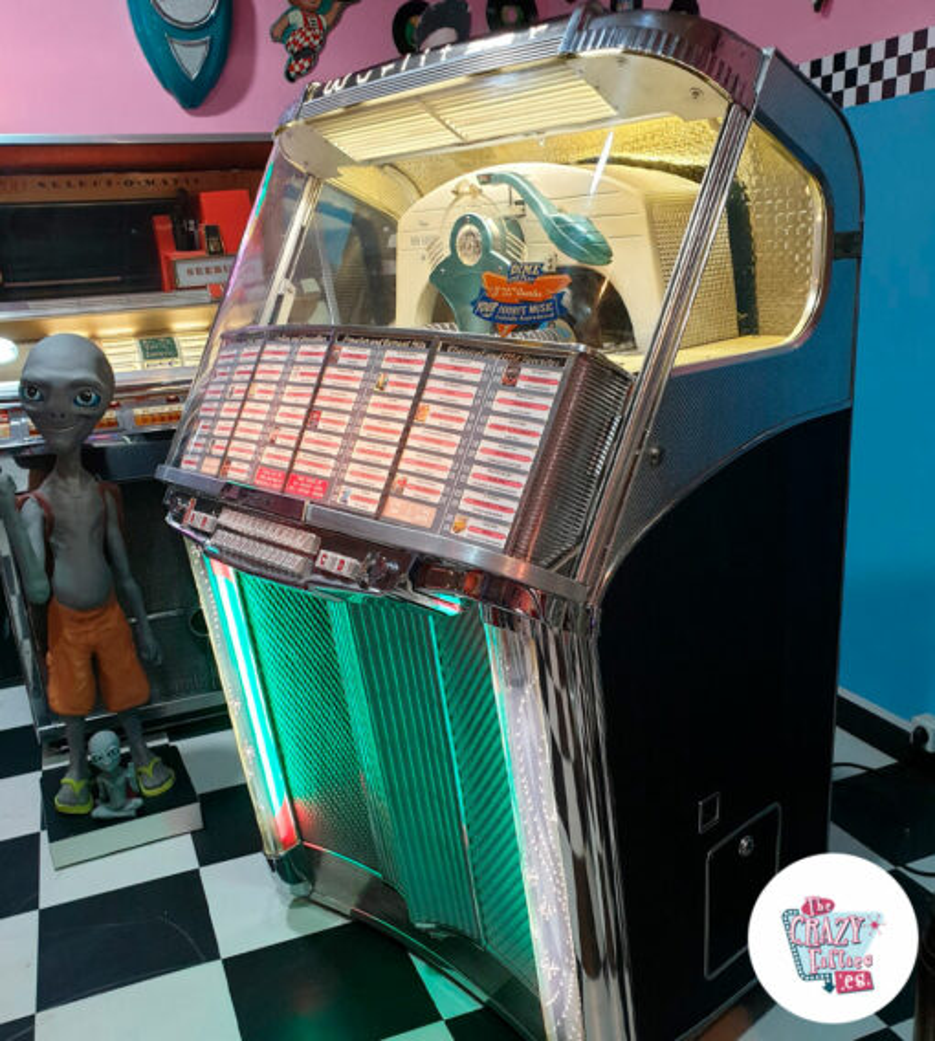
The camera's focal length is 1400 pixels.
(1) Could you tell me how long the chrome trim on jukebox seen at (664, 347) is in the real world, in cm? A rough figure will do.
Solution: Roughly 66 centimetres at its longest.
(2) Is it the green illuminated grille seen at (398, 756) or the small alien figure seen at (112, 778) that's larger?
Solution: Probably the green illuminated grille.
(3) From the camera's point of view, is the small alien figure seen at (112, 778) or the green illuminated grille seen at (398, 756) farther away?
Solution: The small alien figure is the more distant one.
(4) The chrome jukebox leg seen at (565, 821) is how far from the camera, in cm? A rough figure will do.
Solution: The chrome jukebox leg seen at (565, 821) sits about 188 centimetres away.
